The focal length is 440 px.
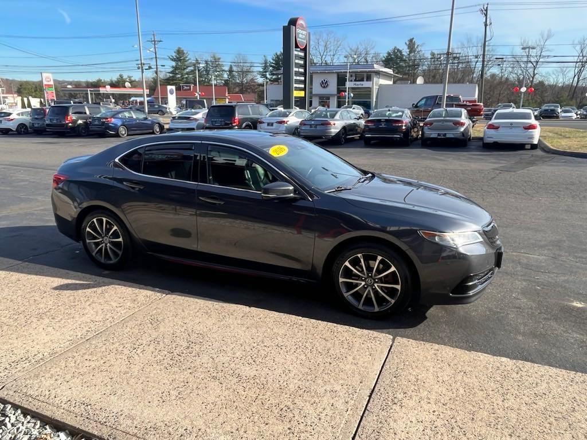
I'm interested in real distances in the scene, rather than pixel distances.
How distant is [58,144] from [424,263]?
71.4ft

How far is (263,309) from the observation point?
12.6 feet

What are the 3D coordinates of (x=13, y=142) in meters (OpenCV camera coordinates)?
(-14.23, -3.95, 22.25)

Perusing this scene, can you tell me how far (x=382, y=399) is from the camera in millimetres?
2633

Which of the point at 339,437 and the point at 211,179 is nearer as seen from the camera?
the point at 339,437

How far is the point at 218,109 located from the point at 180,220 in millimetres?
18005

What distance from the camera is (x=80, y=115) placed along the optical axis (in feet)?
83.6

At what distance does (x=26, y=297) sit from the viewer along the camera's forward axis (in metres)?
4.03

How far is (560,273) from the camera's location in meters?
4.77

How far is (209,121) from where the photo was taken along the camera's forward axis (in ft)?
69.9

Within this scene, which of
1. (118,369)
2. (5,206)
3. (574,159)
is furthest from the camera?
(574,159)

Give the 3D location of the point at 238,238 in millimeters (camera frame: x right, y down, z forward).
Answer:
(-524, 176, 4145)

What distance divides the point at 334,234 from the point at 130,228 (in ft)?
7.50

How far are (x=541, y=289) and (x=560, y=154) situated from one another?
11.9 m

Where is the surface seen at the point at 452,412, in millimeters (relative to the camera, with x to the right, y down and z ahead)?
(913, 1108, 2521)

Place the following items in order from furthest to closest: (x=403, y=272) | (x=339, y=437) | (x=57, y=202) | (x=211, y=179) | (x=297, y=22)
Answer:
(x=297, y=22)
(x=57, y=202)
(x=211, y=179)
(x=403, y=272)
(x=339, y=437)

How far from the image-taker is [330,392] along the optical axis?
2.69m

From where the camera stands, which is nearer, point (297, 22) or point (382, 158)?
point (382, 158)

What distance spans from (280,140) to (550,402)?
3302 millimetres

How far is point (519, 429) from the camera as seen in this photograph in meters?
2.39

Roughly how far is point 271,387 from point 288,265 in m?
1.41

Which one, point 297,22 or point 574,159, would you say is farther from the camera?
point 297,22

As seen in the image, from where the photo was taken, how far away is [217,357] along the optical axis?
9.99ft
